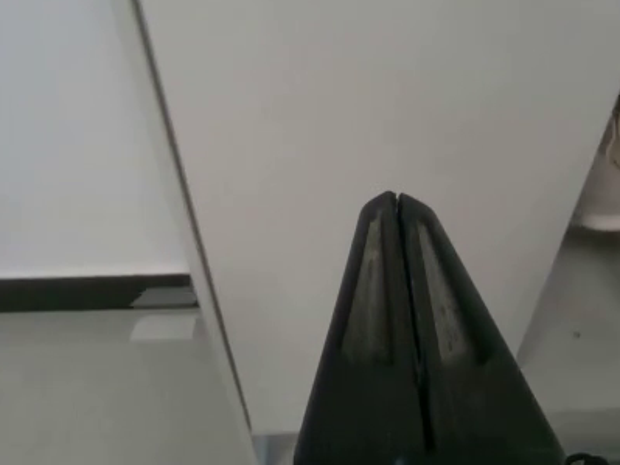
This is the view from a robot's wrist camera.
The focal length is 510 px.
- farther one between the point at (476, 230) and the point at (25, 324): the point at (25, 324)
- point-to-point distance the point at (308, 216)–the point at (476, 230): 12.3 cm
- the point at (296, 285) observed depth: 38.0 cm
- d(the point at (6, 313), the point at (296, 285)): 74.0 cm
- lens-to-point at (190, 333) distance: 85.7 cm
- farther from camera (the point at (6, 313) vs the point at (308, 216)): the point at (6, 313)
